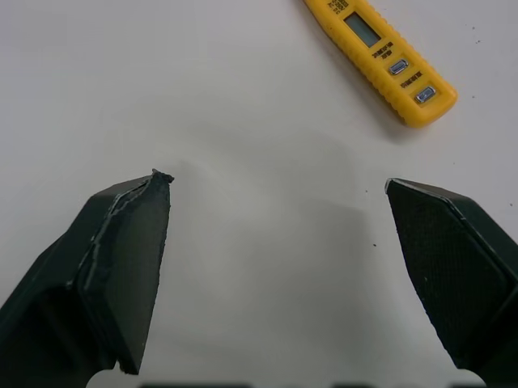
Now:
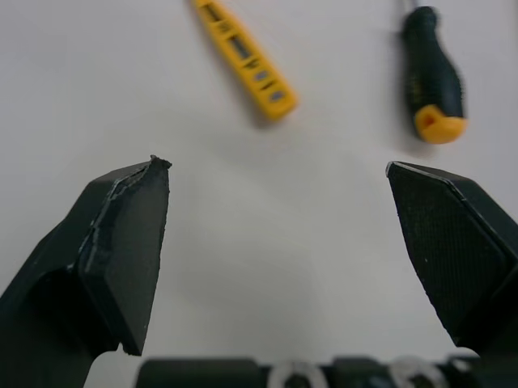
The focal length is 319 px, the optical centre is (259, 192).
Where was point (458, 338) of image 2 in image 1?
on the gripper
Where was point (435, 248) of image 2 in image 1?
on the gripper
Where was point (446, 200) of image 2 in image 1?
on the gripper
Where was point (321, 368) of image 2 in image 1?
on the gripper
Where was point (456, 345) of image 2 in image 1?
on the gripper
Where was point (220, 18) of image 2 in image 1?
out of view
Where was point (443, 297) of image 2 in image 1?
on the gripper
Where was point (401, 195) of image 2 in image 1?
on the gripper
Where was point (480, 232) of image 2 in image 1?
on the gripper
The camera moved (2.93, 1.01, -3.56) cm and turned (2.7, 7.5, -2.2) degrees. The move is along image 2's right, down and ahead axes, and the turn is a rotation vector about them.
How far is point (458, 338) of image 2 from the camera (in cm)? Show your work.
Same point in image 1: it moves with the camera, so can't triangulate
Estimated depth ≈ 6.5 cm
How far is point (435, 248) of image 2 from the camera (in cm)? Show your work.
Same point in image 1: it moves with the camera, so can't triangulate
Estimated depth ≈ 7.3 cm
